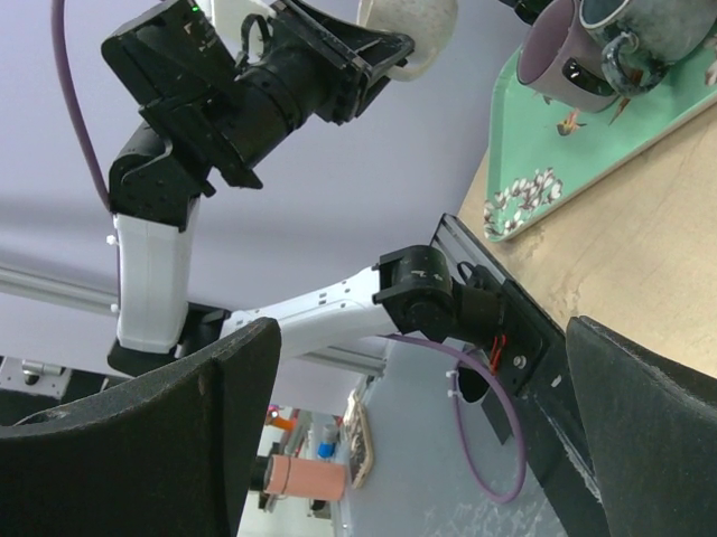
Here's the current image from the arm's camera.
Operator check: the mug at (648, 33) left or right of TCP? That's right.
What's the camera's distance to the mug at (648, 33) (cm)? Its depth is about 37.8 cm.
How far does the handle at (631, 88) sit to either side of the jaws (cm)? Maybe 16.4 cm to the right.
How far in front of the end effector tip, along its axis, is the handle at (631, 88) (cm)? About 27.8 cm, forward only.
